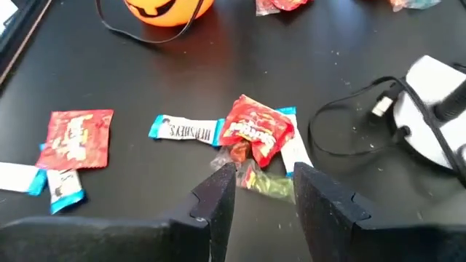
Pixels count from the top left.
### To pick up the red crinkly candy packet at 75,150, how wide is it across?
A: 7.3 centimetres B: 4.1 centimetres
A: 7.3 centimetres

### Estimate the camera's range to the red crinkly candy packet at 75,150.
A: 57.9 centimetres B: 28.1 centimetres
B: 28.1 centimetres

